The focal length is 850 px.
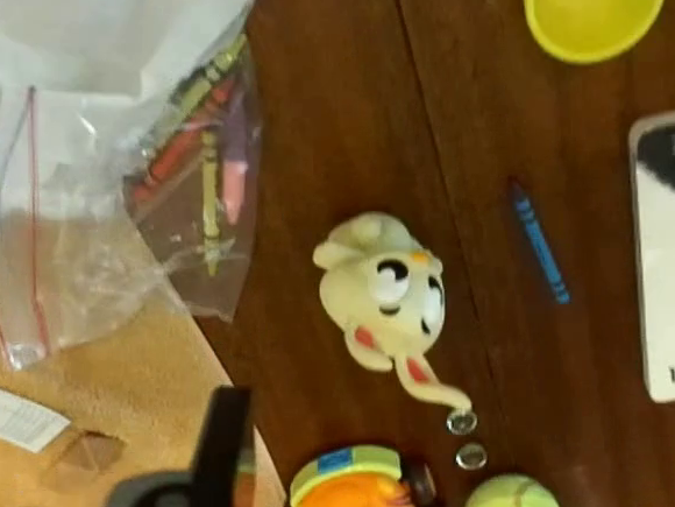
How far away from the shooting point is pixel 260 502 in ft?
1.80

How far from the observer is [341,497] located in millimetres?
503

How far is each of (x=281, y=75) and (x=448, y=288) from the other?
0.506 feet

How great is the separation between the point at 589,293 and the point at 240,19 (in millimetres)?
247

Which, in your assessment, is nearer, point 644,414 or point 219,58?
point 219,58

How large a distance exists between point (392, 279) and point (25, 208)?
0.570 ft

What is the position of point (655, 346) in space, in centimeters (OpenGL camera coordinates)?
(18.4, -5.4, -49.6)

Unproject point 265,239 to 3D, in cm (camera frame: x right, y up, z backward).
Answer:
(-3.9, 0.7, -45.9)

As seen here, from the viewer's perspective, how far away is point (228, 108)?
41.5cm

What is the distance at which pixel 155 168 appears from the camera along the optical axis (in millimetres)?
426

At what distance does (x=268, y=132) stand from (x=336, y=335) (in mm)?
130

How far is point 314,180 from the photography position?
44.3cm

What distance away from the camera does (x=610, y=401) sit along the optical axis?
53.1cm

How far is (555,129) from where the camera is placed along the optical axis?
43.6cm

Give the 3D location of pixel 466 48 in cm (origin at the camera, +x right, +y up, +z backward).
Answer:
(6.1, 9.7, -41.2)

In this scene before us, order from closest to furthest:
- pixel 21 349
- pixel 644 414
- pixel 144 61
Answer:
pixel 144 61 → pixel 21 349 → pixel 644 414

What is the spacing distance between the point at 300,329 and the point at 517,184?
0.476 feet

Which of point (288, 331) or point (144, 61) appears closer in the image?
point (144, 61)

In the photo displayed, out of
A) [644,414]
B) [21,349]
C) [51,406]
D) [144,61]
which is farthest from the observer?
[644,414]

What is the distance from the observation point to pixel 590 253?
18.67 inches

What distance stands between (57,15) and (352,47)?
133 mm

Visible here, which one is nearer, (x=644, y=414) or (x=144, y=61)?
(x=144, y=61)

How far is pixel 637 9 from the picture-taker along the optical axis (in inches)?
14.87
